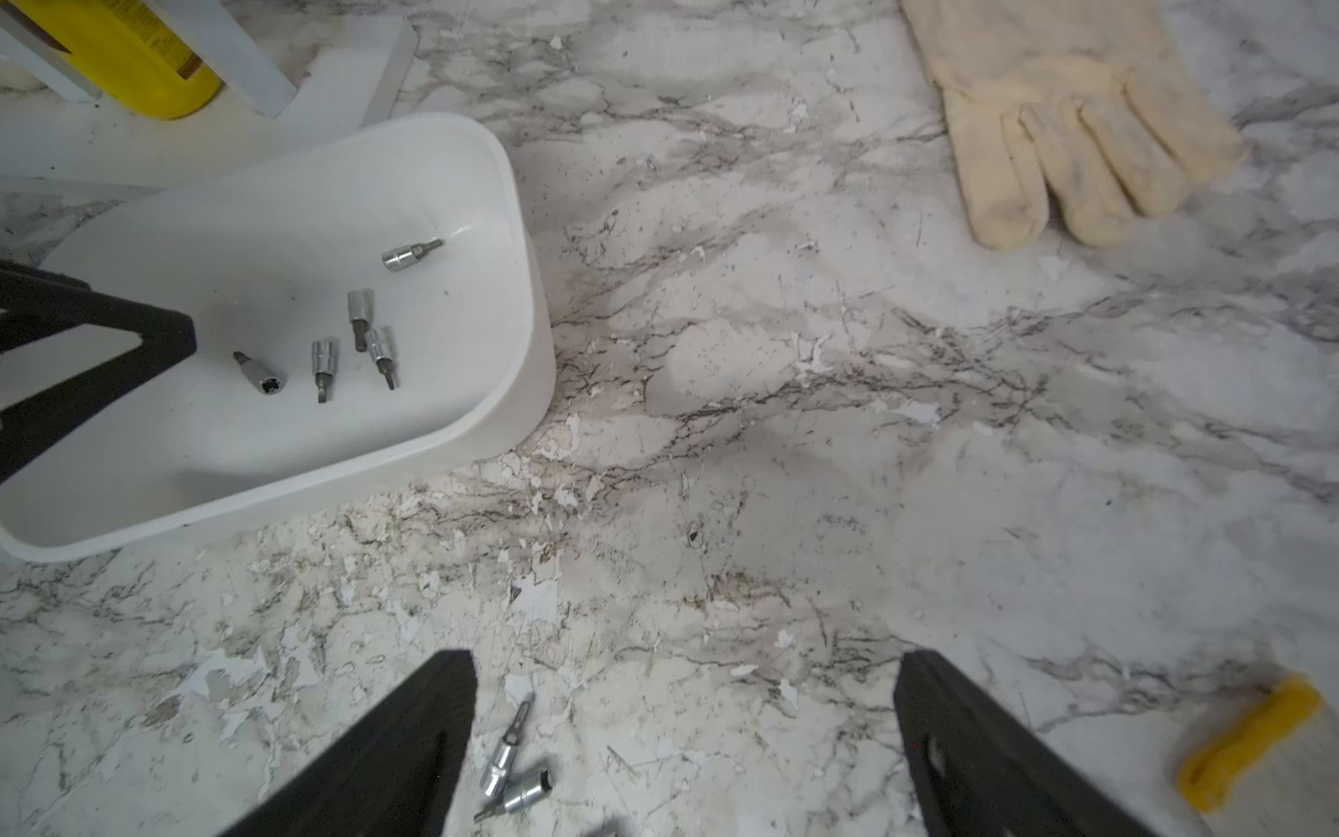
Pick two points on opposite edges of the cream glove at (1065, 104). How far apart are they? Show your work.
Physical span ≈ 12.8 cm
Edge pixels: (951, 140), (1183, 67)
Apparent span = √((1183 − 951)² + (140 − 67)²) = 243 px
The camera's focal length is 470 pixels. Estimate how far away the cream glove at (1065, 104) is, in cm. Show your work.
Distance from the camera = focal length × physical span ÷ apparent span = 470 × 12.8 ÷ 243 = 24.8 cm
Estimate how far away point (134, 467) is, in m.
0.244
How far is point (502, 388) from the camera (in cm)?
18.3
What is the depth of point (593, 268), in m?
0.273
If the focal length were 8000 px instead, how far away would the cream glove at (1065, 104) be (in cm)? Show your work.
Distance from the camera = focal length × physical span ÷ apparent span = 8000 × 12.8 ÷ 243 = 421.4 cm
